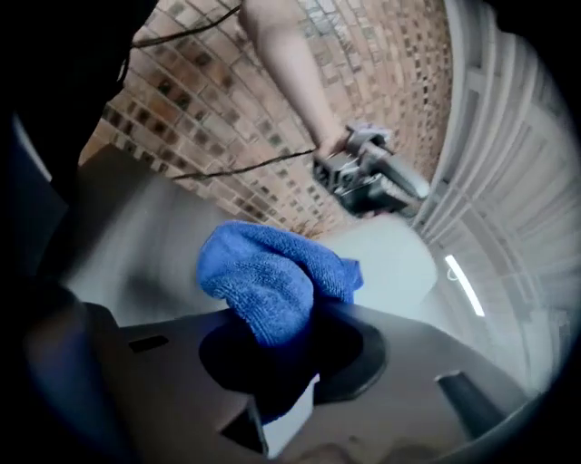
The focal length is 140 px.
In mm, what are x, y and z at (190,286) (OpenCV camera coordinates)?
(-205, 116, 231)

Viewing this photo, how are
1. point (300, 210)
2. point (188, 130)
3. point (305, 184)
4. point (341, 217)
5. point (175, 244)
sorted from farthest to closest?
point (341, 217) → point (300, 210) → point (305, 184) → point (188, 130) → point (175, 244)

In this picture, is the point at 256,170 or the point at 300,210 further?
the point at 300,210

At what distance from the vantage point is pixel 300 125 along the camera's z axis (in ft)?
1.475

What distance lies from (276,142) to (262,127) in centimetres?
8.0

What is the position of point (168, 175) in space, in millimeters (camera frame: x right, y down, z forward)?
(-474, -213, 404)

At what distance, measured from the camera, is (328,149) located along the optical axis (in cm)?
21.6

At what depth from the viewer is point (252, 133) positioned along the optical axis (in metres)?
0.423

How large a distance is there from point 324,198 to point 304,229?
0.293 m

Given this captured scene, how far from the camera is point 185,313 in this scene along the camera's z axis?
0.193 m

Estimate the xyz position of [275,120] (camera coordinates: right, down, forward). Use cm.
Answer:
(-5.4, -39.3, 40.9)

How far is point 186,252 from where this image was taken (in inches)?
10.48

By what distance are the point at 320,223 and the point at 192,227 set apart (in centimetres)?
85.8

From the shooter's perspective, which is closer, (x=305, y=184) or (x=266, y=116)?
(x=266, y=116)

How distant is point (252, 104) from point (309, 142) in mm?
267

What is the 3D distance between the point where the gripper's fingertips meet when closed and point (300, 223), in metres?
0.831

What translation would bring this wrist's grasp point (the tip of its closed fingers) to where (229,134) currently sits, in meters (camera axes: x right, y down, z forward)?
(-0.207, -0.386, 0.290)

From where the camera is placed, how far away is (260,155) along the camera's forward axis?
49.7 centimetres

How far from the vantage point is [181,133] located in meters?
0.325

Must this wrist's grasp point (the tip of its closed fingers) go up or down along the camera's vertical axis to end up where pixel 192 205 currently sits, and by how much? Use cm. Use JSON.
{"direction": "up", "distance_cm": 12.8}

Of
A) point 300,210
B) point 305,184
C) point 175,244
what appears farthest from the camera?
point 300,210

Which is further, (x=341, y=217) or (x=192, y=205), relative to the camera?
(x=341, y=217)

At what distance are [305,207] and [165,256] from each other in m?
0.719

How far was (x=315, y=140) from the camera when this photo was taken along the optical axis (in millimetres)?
227

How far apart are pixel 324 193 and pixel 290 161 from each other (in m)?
0.309

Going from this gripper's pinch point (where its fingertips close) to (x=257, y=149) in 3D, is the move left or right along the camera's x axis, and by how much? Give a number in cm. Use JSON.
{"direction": "left", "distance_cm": 12.1}

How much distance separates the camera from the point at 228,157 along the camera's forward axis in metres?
0.456
